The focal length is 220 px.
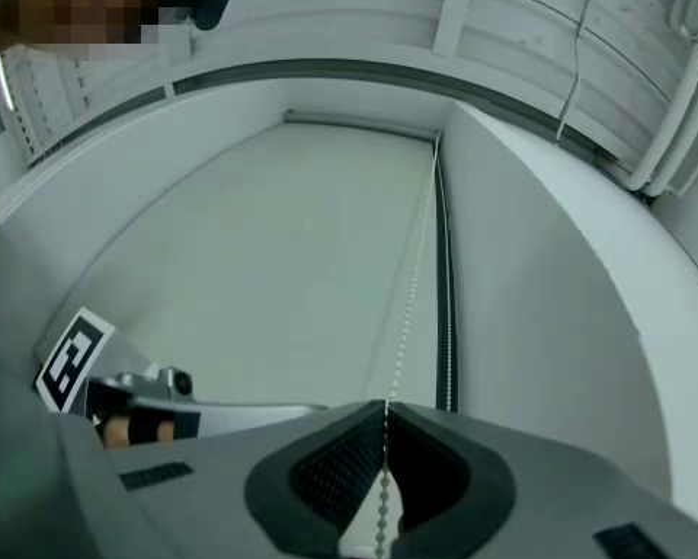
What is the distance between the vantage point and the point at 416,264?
39.2cm

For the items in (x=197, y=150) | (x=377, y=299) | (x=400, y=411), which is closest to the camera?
(x=400, y=411)

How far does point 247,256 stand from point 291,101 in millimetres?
1073

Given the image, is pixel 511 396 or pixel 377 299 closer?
pixel 511 396

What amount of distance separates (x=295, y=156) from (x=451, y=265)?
24.58 inches

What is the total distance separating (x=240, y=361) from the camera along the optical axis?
0.268m

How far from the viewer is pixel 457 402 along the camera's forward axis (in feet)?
0.790

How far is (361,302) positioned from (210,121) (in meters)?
0.815

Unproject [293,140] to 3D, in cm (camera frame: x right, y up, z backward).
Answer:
(-23.9, 56.0, -81.8)

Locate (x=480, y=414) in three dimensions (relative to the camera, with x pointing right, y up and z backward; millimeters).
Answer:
(145, -154, -196)

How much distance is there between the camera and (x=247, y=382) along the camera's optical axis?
251 millimetres

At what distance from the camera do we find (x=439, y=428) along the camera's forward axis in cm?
6.6

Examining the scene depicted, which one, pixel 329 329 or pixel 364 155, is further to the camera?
pixel 364 155

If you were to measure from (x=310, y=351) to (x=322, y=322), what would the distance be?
46 millimetres

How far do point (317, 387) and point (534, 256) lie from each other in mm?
283

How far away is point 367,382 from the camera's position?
256 mm

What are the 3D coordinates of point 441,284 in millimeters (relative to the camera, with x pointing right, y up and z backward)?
(162, -8, -365)

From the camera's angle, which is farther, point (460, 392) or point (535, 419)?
point (460, 392)

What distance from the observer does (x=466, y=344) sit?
10.95 inches

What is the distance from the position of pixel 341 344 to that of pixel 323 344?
0.076 ft

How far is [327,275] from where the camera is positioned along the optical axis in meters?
0.367

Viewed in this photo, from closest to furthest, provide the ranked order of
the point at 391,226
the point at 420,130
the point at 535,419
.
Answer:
the point at 535,419 → the point at 391,226 → the point at 420,130

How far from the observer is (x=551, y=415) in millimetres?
105
